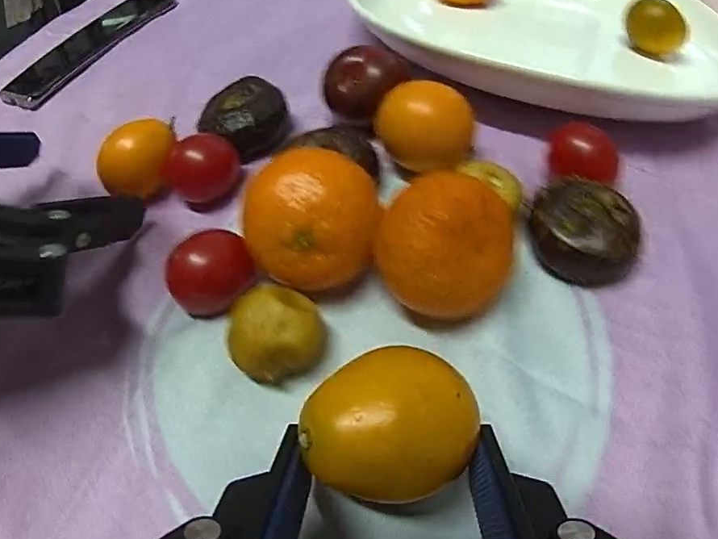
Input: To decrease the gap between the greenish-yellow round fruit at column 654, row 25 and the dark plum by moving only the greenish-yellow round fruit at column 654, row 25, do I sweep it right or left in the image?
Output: left
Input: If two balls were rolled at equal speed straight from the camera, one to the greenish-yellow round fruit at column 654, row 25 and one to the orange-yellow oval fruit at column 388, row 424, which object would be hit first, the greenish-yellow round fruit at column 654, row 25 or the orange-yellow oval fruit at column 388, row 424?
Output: the orange-yellow oval fruit
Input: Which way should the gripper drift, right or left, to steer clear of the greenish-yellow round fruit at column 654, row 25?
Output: left
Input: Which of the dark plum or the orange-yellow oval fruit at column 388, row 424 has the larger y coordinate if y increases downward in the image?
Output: the orange-yellow oval fruit
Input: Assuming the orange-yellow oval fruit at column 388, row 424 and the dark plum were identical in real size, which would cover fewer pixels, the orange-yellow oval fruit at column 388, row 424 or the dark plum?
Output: the dark plum
